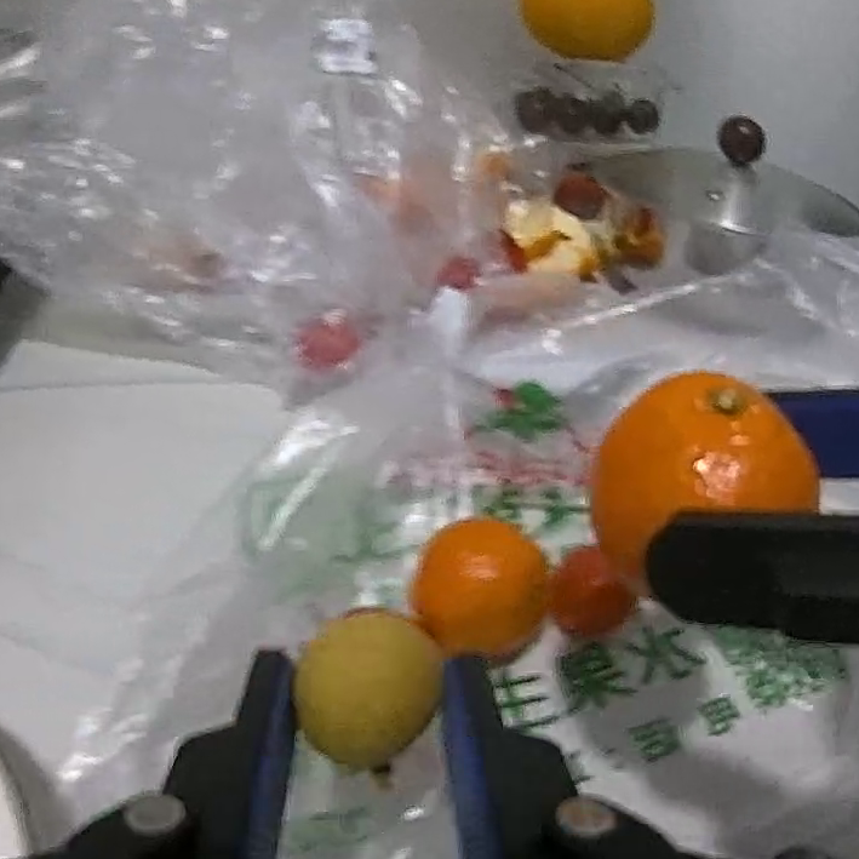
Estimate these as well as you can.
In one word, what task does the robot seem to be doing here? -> Sorting
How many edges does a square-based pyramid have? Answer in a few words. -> Eight edges.
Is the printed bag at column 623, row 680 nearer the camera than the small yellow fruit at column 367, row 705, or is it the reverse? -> small yellow fruit
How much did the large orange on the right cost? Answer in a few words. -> Can't tell from the photo.
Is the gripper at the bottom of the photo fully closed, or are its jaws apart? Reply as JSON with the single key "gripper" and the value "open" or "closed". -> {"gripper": "open"}
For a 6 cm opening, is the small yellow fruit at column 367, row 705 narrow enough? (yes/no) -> yes
